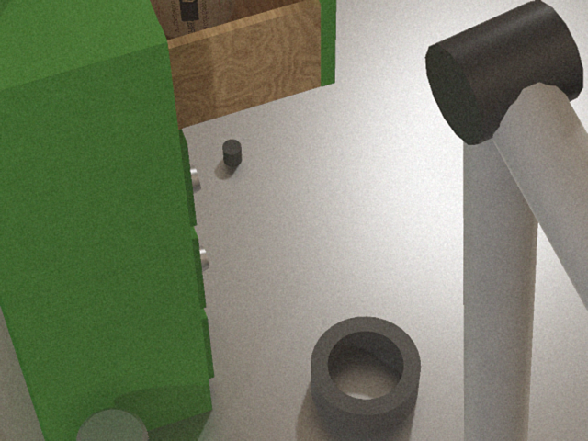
1. please estimate depth for the cylinder @ column 231, row 152
5.9 ft.
2. How far back from the lens is the spot at pixel column 173, row 377?
5.2 ft.
3. What's the z-distance of the spot at pixel column 245, row 16 from the camera?
4.5 ft.
4. Camera distance of the spot at pixel column 543, row 271?
5.8 ft.
5. Please tell me whether the spot at pixel column 370, row 110 or the spot at pixel column 28, row 280 is farther from the camera.
The spot at pixel column 370, row 110.
6. Work out how far the spot at pixel column 36, row 408 is from the camera's viewpoint.
5.1 ft.
